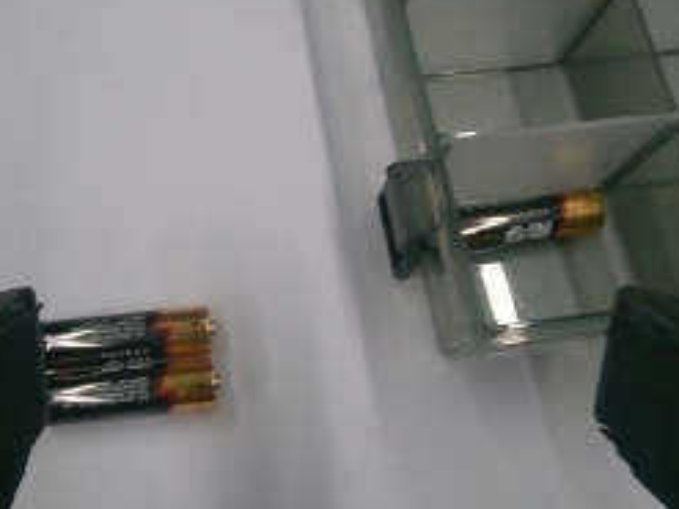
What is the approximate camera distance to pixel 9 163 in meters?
0.18

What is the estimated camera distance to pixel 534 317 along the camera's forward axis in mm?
186

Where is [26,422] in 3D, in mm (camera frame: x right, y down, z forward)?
(-41, 22, 73)

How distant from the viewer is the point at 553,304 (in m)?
0.19

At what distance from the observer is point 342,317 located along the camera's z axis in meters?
0.18

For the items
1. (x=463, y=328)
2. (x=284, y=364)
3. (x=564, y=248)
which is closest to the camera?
(x=463, y=328)

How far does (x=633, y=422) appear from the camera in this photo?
0.09 meters

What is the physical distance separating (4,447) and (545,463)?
0.15 meters

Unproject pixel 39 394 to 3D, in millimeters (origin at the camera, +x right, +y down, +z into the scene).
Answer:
(-41, 19, 77)

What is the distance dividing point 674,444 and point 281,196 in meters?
0.13

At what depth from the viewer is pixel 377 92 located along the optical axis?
0.21 meters

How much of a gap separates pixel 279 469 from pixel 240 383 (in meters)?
0.03

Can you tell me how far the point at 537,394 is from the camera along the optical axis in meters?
0.18

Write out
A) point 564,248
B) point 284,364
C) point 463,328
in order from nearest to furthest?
point 463,328
point 284,364
point 564,248

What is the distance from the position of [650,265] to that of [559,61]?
7.7 centimetres

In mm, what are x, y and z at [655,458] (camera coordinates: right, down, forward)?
(41, 27, 83)

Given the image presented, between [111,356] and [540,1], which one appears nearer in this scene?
[111,356]

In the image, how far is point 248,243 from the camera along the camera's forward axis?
0.18 meters

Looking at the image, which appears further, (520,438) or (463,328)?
(520,438)

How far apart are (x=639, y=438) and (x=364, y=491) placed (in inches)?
3.69

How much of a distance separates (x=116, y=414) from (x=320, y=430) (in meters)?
0.06

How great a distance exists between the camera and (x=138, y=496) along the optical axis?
0.15 meters
